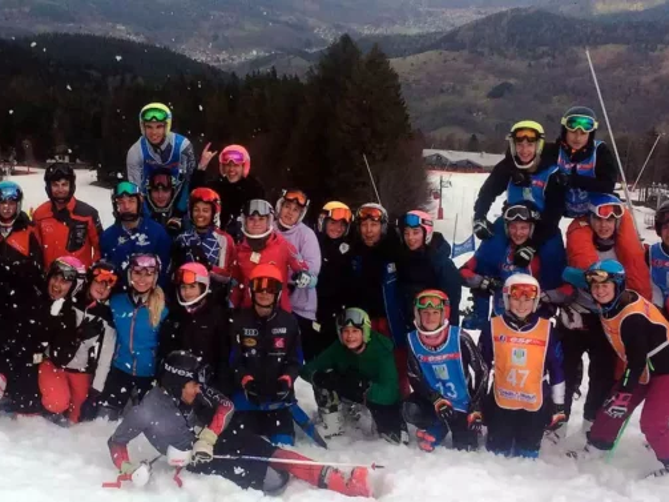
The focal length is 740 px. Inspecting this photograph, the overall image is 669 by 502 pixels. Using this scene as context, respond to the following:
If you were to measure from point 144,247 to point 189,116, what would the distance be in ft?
193

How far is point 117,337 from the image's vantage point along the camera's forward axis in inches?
241

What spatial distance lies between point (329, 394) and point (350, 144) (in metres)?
32.4

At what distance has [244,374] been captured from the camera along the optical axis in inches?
227

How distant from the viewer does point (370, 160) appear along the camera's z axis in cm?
3831

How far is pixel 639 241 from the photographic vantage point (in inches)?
273

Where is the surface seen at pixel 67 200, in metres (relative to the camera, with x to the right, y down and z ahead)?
(-2.56, -0.49, 6.75)

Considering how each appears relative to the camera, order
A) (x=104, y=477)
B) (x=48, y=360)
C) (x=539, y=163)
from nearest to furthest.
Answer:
(x=104, y=477)
(x=48, y=360)
(x=539, y=163)

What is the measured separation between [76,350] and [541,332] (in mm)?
3818

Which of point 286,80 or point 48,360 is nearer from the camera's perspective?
point 48,360

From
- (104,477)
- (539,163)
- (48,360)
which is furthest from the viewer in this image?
(539,163)

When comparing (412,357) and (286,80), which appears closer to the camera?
(412,357)

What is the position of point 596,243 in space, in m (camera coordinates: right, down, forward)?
(2.22, -0.07, 6.85)

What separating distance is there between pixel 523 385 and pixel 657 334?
1070 millimetres

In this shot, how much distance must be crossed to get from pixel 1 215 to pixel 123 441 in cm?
264

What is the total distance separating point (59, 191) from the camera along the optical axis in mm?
6641

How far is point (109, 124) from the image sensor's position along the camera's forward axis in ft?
226

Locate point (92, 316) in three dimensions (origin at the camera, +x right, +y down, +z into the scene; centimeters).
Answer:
(-206, 56, 606)

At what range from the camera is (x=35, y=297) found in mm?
6004

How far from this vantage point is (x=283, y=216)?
22.4 ft

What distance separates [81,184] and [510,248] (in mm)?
60724

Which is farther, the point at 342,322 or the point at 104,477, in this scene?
the point at 342,322

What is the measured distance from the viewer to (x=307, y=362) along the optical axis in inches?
266
